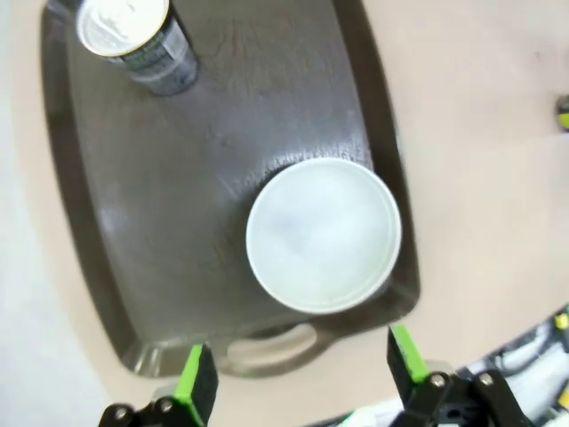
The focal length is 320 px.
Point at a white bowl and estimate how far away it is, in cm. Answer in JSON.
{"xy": [322, 233], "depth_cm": 27.0}
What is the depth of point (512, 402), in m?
0.067
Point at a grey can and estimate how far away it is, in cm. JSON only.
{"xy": [134, 40], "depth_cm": 13.4}
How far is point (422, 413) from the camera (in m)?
0.074
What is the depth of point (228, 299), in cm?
27.7
